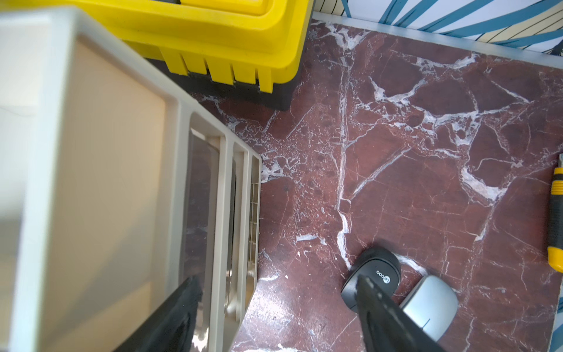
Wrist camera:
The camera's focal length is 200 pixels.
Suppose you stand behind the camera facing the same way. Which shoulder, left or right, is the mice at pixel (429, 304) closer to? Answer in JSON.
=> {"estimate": "right"}
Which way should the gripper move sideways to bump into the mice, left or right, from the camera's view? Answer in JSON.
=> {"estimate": "right"}
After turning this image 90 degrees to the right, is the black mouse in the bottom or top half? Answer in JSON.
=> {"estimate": "bottom"}
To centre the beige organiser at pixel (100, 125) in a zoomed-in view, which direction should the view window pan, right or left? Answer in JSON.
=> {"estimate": "left"}
